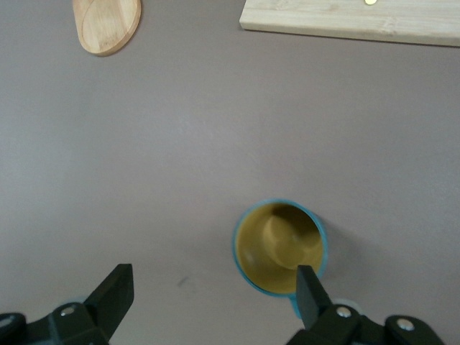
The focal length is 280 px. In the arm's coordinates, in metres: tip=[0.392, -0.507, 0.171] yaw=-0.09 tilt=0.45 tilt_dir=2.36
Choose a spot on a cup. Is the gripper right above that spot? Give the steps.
Cup: at (278, 235)
Spot straight below the gripper: (277, 255)
Error right in the image ≈ 0.002 m
Error up in the image ≈ 0.022 m
Image right, in the arm's axes = (cos(yaw), sin(yaw)) = (cos(-0.09), sin(-0.09)) = (0.996, -0.090)
Image up, in the arm's axes = (-sin(yaw), cos(yaw)) = (0.090, 0.996)
Move = error right × image right + error up × image up = 0.002 × (0.996, -0.090) + 0.022 × (0.090, 0.996) = (0.004, 0.022) m
Target = tip + move = (0.392, -0.507) + (0.004, 0.022) = (0.396, -0.485) m
Length of the move = √(0.004² + 0.022²) = 0.022 m
Lined up (within 0.02 m)? 0.022 ≥ 0.02, so no
